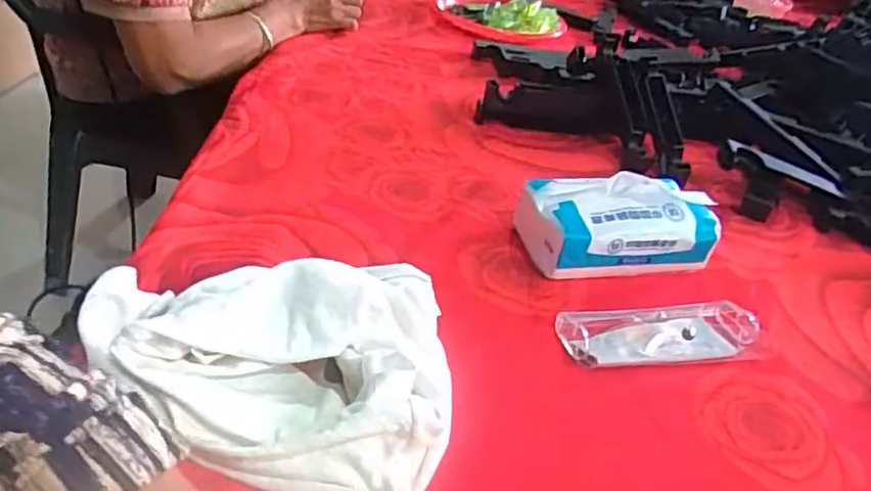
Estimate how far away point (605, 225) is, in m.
0.56
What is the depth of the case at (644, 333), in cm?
51.1
